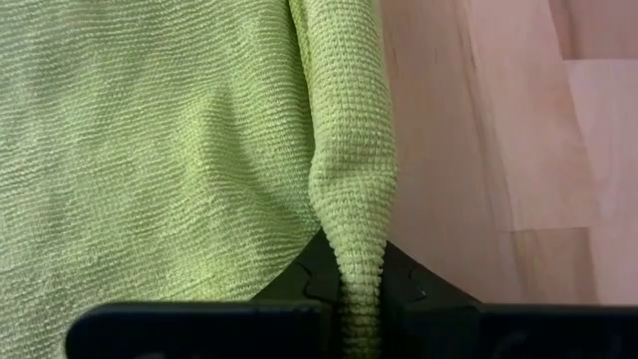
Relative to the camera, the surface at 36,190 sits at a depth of 10.1 cm.
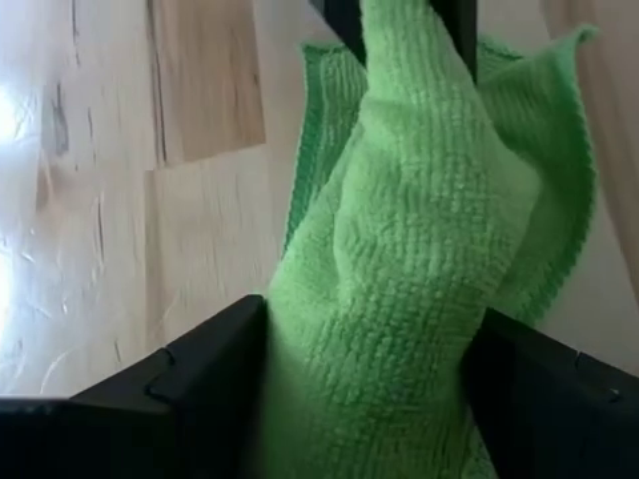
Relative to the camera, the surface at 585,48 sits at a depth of 11.4 cm.
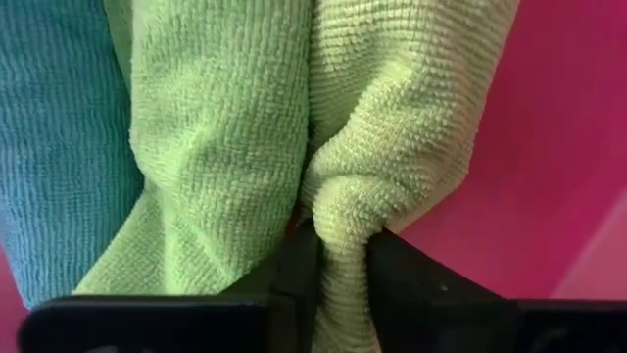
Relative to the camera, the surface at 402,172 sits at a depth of 8.0 cm.
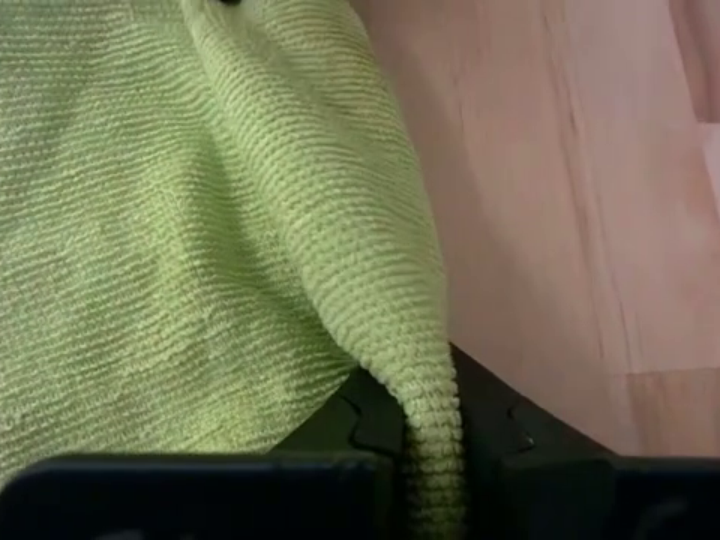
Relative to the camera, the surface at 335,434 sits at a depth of 6.3 cm.
